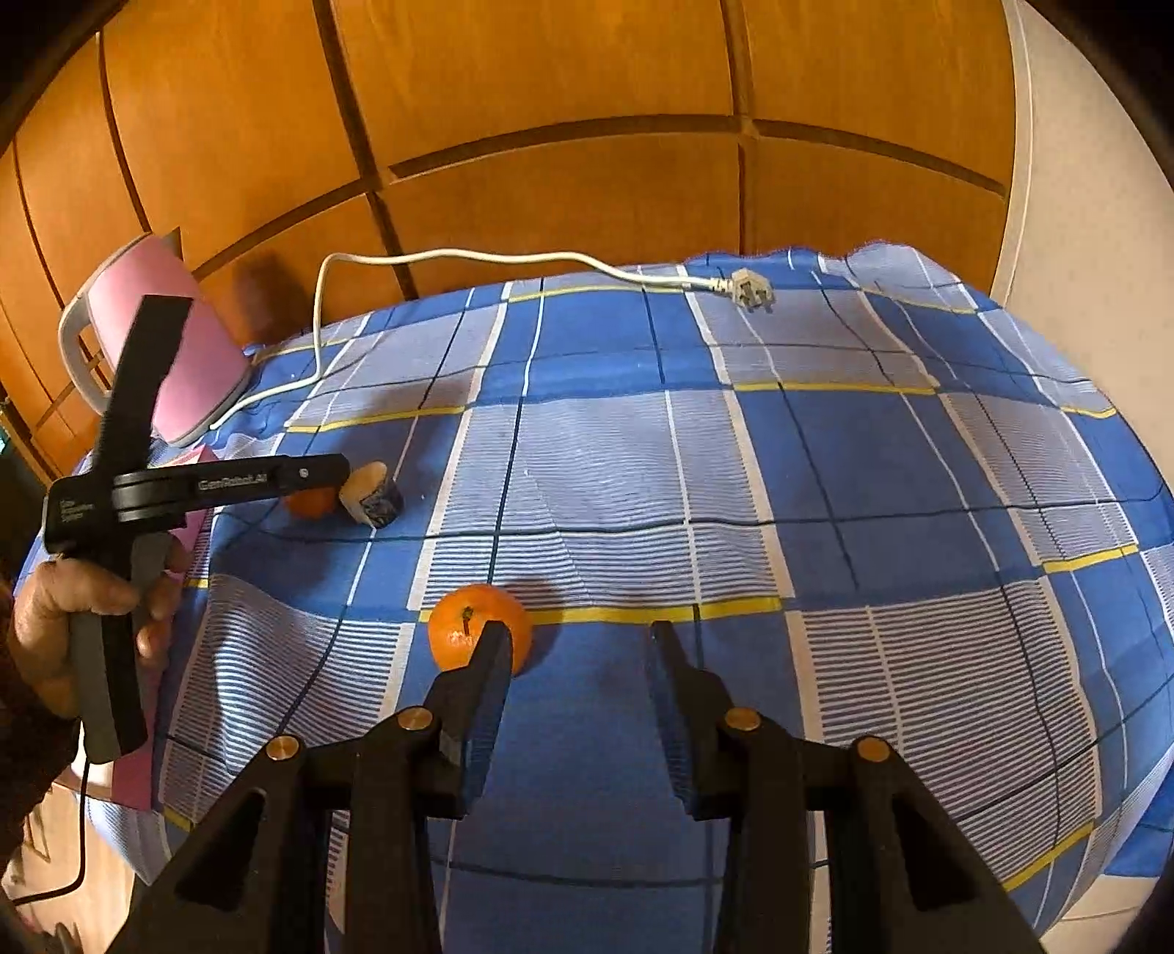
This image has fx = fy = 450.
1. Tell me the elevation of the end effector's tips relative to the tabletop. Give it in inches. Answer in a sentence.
I'd estimate 2.0 inches.
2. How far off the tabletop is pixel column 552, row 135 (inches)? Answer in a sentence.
It's 6.0 inches up.
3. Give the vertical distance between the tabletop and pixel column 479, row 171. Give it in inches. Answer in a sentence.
Its height is 5.0 inches.
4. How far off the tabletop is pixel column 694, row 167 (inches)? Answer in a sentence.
It's 4.1 inches up.
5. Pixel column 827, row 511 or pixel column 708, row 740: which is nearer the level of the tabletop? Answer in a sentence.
It's pixel column 827, row 511.
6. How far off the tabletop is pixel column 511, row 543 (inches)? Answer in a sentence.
Its height is 0.0 inches.
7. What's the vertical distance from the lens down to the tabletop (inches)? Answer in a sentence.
The camera is at 6.9 inches.
